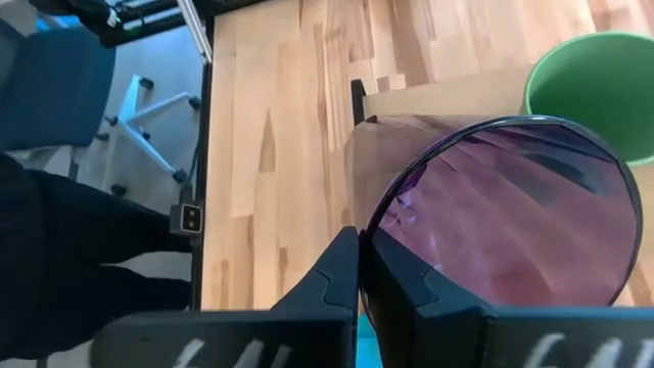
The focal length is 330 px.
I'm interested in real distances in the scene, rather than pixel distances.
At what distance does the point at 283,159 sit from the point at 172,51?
1689 millimetres

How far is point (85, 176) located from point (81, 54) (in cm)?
78.6

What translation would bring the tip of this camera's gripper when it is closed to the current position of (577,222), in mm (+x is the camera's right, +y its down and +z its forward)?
(80, -5, 12)

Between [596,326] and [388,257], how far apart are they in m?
0.049

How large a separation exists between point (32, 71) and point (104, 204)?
0.886 m

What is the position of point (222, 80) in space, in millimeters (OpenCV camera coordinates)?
(-216, -202, 638)

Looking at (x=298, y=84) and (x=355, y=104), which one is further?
(x=298, y=84)

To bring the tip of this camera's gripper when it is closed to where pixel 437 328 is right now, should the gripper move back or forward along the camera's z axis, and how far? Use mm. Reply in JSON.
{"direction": "back", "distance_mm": 59}

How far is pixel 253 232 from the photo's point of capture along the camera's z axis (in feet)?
1.768

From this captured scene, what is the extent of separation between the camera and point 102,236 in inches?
34.99

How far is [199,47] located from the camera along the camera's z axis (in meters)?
0.652

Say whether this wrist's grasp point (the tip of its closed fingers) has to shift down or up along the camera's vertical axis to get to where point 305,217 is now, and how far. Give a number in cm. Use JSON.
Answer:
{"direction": "down", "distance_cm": 3.3}

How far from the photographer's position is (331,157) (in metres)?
0.533

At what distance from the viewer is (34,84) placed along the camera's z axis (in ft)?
4.291

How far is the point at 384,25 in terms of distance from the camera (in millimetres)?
566

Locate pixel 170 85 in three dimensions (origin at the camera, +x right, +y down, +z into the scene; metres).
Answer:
(-0.887, -0.538, 1.784)

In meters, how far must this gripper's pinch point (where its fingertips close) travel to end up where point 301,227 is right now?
0.416

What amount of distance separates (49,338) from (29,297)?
0.610ft

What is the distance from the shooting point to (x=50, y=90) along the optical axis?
1272 mm

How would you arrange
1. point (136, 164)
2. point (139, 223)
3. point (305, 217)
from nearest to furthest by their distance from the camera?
1. point (305, 217)
2. point (139, 223)
3. point (136, 164)

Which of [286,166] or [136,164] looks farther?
[136,164]

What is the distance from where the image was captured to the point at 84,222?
0.833 m

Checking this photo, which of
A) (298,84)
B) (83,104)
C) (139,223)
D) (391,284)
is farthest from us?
(83,104)

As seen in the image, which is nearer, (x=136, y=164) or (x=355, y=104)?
(x=355, y=104)

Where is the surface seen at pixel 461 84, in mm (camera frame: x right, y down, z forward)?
(135, -106, 348)

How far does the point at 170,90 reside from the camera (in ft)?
5.823

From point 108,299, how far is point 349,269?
3.626ft
